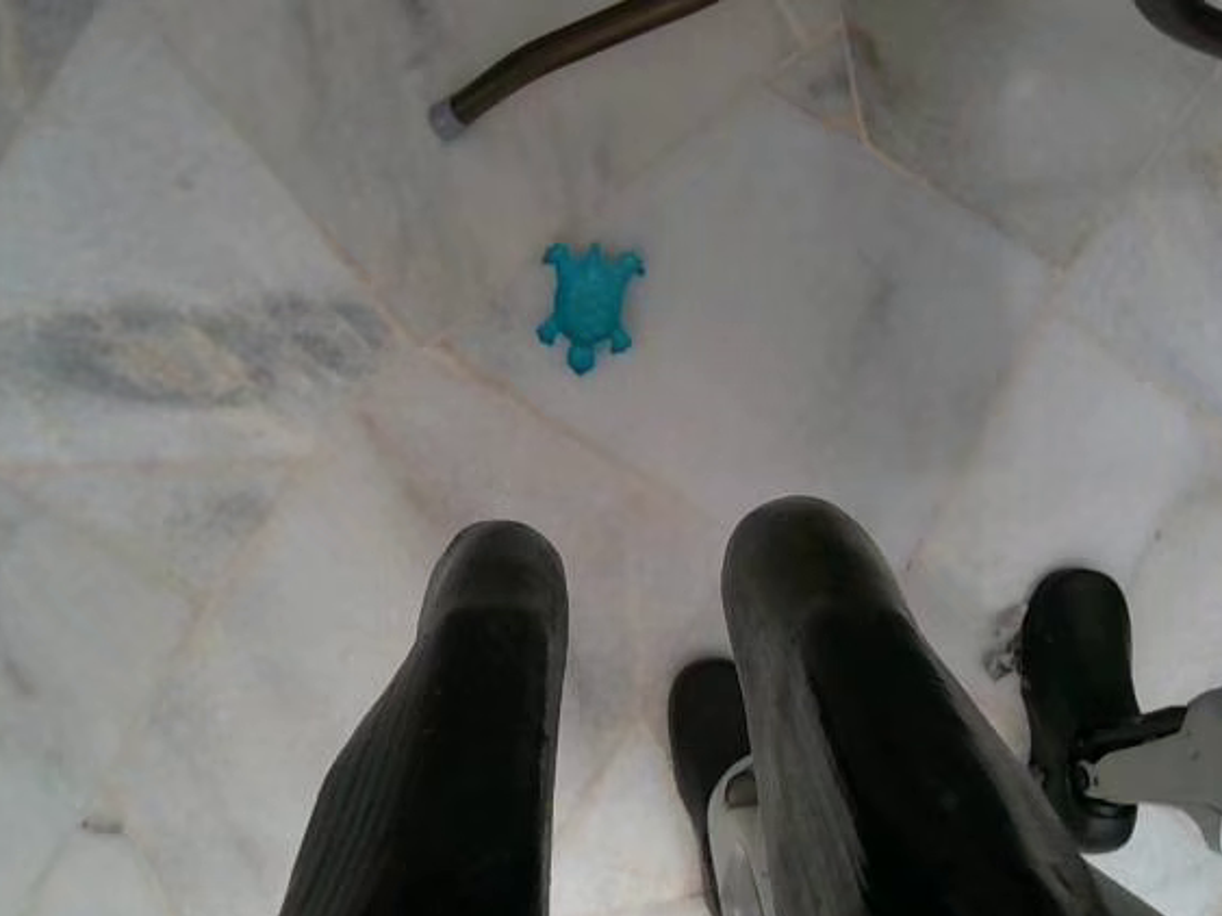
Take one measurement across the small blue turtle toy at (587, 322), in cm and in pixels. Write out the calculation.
True span ~ 9.2 cm
Edge pixels: (582, 374), (596, 243)
Span in the image = sqrt((596 - 582)**2 + (374 - 243)**2) = 132 px
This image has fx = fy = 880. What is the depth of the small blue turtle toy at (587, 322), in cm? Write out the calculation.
Distance = focal length * true span / span in the image = 880 * 9.2 / 132 = 61.3 cm
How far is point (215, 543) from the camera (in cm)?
64.7
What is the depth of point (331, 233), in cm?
64.3
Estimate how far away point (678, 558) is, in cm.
62.9
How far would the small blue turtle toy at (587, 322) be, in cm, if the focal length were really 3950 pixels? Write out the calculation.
Distance = focal length * true span / span in the image = 3950 * 9.2 / 132 = 275.3 cm
